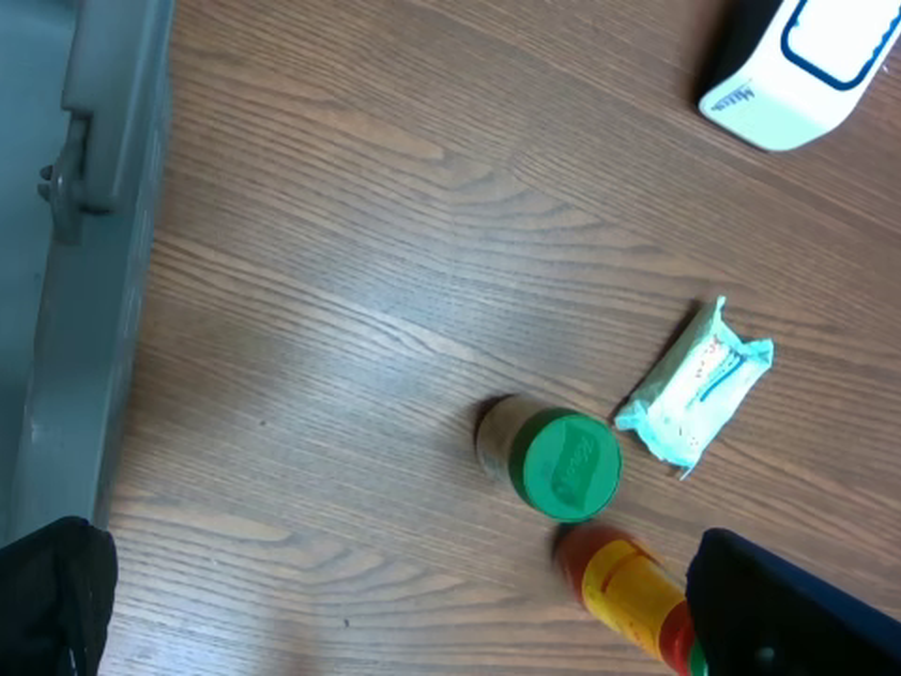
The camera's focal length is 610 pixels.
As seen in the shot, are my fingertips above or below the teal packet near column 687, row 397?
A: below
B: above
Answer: A: below
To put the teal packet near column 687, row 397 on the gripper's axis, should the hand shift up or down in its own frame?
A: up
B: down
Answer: B: down
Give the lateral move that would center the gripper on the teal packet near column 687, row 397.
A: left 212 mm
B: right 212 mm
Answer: B: right 212 mm
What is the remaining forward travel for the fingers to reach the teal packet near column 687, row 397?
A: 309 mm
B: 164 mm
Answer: A: 309 mm
